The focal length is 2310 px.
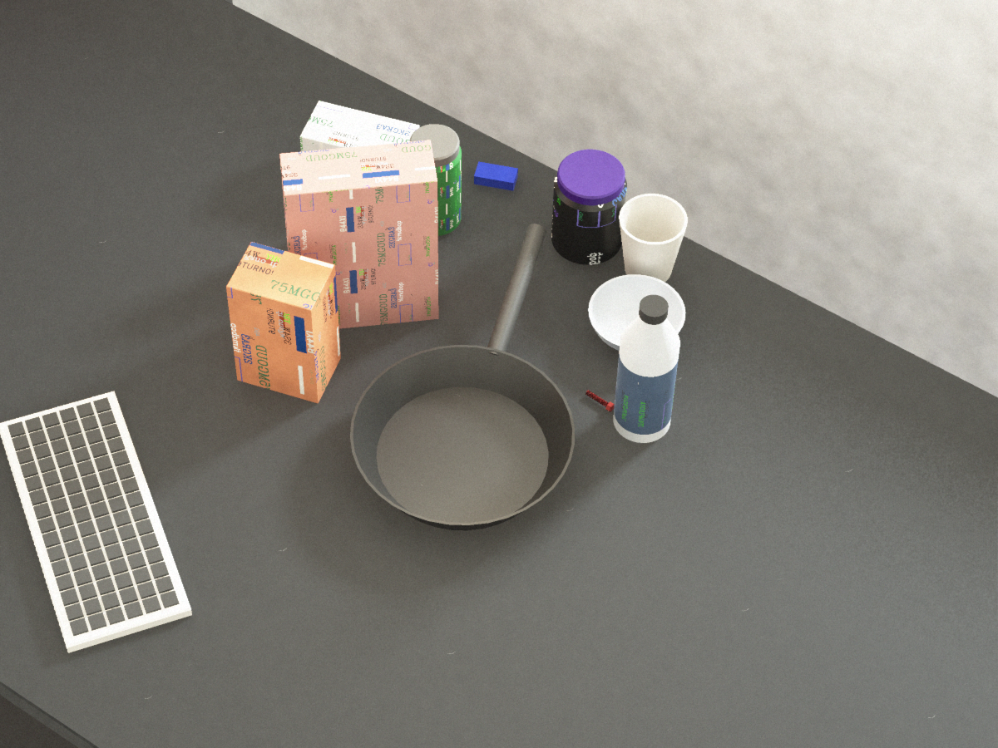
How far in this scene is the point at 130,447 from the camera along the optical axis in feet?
8.137

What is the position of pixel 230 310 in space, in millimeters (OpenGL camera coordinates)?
(-286, 68, -2459)

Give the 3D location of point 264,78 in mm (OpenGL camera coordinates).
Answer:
(-289, 365, -2848)

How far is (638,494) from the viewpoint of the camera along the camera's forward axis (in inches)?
97.21

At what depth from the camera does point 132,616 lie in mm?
2346

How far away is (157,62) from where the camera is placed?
2.862 meters

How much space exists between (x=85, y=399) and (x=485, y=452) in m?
0.441

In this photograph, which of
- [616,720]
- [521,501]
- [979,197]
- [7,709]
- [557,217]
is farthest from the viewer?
[7,709]

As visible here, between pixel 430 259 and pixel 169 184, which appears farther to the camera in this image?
pixel 169 184

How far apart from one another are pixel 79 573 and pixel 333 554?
0.262 meters

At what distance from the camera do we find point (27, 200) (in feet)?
8.914

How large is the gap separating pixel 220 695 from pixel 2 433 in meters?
0.405

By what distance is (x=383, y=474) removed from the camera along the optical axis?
247.6 cm

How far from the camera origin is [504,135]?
3307 mm

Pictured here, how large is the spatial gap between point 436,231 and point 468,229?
206 mm

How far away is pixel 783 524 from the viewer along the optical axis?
2.449m

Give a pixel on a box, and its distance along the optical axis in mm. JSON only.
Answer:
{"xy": [368, 227], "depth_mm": 2476}

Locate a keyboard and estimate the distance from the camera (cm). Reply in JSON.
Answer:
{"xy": [93, 522], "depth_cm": 241.9}
